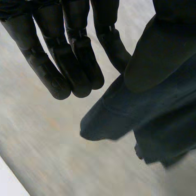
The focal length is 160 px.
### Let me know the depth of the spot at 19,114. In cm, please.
61.8 centimeters

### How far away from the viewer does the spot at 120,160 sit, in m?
0.543 meters

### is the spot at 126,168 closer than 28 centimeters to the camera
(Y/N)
N

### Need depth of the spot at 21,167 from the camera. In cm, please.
58.2 centimeters

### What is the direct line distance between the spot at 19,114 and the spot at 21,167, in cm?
19.4 centimeters

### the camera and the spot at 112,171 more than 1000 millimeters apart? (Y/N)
N

